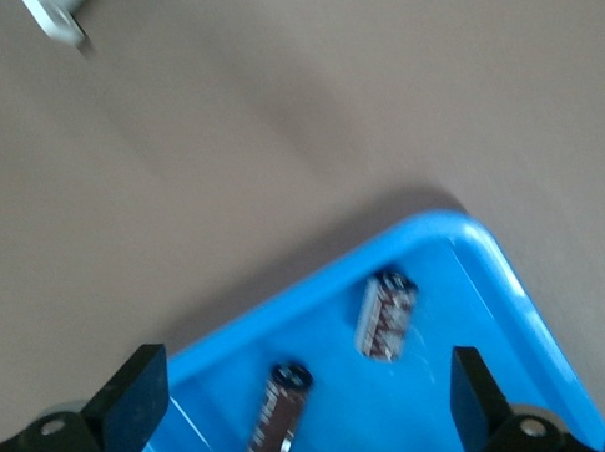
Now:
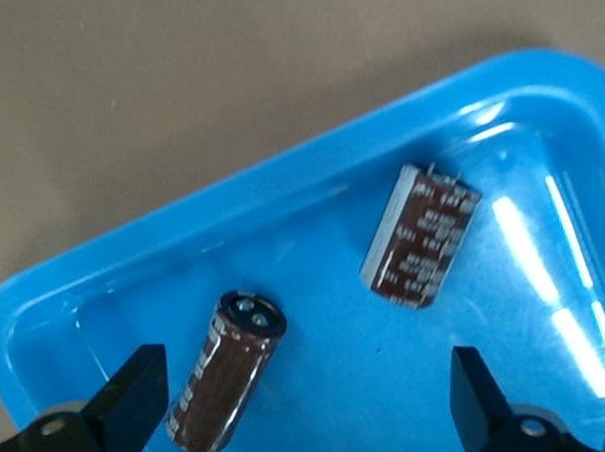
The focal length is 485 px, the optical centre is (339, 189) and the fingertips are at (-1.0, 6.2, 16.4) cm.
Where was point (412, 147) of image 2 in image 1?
[374, 268]
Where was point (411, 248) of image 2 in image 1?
[380, 327]
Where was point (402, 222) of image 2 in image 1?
[372, 312]
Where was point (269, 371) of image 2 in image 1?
[307, 412]
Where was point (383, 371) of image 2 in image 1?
[376, 405]
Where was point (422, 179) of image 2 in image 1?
[380, 287]
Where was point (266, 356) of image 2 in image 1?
[304, 403]
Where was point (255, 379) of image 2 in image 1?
[299, 418]
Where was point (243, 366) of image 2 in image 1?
[292, 412]
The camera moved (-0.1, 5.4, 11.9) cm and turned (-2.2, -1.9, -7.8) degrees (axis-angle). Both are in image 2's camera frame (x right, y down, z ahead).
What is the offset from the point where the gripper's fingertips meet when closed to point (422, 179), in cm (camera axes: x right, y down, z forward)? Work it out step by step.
Same point in image 1: (380, 287)
Lens distortion: small
Without the rotation = (380, 287) rotated by (2.2, 1.9, 7.8) degrees = (383, 274)
Shift in y = 274 - 179 = 95 px
Pixels from centre = 274 - 189 = 85 px
Depth = (focal length * move down - pixels from centre * move ahead) / shift = (485 * 5.4 - 85 * 11.9) / 95 = (2619 - 1011.5) / 95 = 1607.5 / 95 = 16.9 cm
Right of the camera = (x - centre x) * depth / focal length = (422 - 339) * 16.9 / 485 = 2.9 cm
Down from the camera = (y - centre y) * depth / focal length = (179 - 189) * 16.9 / 485 = -0.3 cm
From the fingertips = (right, down, depth) - fingertips = (2.9, -0.3, 16.9) - (-1.0, 6.2, 16.4) = (3.9, -6.5, 0.5) cm
Would closing now pinch that exact spot? no
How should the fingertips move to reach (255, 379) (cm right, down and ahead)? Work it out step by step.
Same point in image 1: (299, 418)
Lens distortion: small
Without the rotation = (299, 418) rotated by (2.2, 1.9, 7.8) degrees = (287, 389)
Shift in x = 287 - 255 = 32 px
Pixels from centre = 287 - 339 = -52 px
Depth = (focal length * move right - pixels from centre * move ahead) / shift = (485 * (-0.1) - (-52) * 11.9) / 32 = (-48.5 - (-618.8)) / 32 = 570.3 / 32 = 17.8 cm
Right of the camera = (x - centre x) * depth / focal length = (255 - 339) * 17.8 / 485 = -3.1 cm
Down from the camera = (y - centre y) * depth / focal length = (379 - 189) * 17.8 / 485 = 7.0 cm
From the fingertips = (right, down, depth) - fingertips = (-3.1, 7.0, 17.8) - (-1.0, 6.2, 16.4) = (-2.1, 0.8, 1.4) cm
Would closing now pinch that exact spot? maybe
